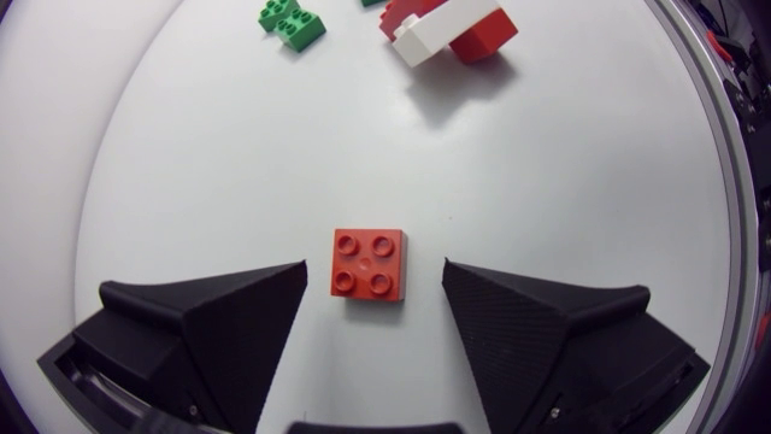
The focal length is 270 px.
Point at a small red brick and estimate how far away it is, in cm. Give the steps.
Pixel: (370, 264)
Edge pixels: (331, 265), (402, 265)
Size in the image = 402 − 331 = 71 px
Actual size ≈ 3.2 cm
Depth = focal length × actual size ÷ size in the image = 270 × 3.2 ÷ 71 = 12.2 cm
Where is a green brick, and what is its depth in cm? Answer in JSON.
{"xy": [290, 21], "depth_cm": 19.0}
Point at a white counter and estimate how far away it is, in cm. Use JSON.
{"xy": [578, 158], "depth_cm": 12.0}
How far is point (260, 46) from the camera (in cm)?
22.0
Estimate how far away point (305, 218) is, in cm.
15.3
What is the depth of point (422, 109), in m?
0.153
